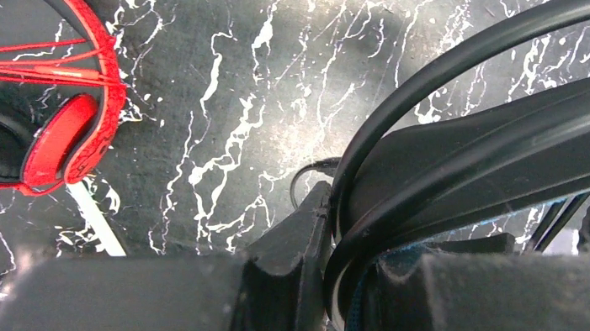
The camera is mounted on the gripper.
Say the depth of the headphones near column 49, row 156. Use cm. 27.5 centimetres
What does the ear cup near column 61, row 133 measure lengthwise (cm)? 8.3 centimetres
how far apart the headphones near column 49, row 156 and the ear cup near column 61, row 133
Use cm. 1.9 centimetres
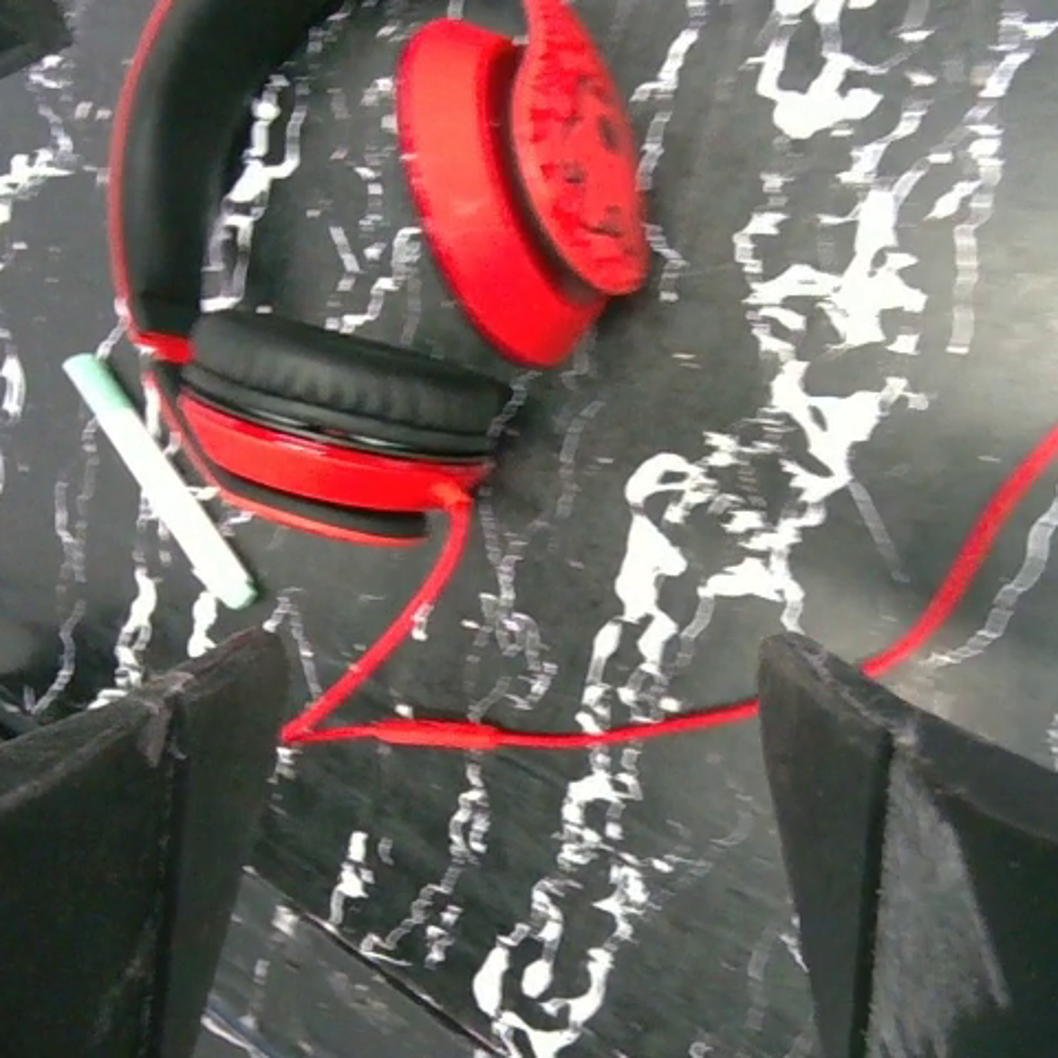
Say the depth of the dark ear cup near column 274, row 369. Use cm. 23.5 centimetres
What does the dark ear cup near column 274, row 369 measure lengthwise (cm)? 7.9 centimetres
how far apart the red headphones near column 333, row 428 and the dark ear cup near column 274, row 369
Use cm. 2.0 centimetres
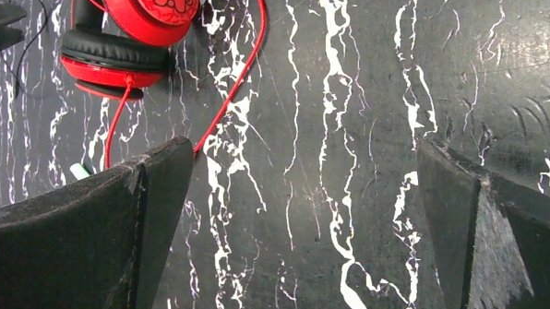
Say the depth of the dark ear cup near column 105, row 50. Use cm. 33.2 centimetres
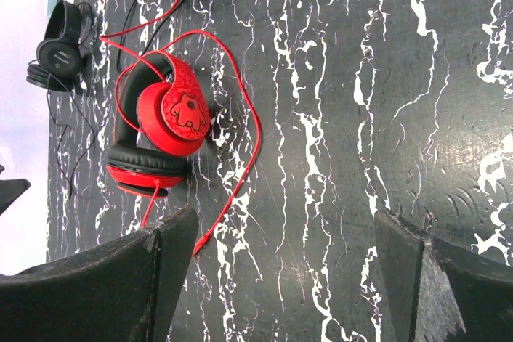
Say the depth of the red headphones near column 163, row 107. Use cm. 33.3 centimetres
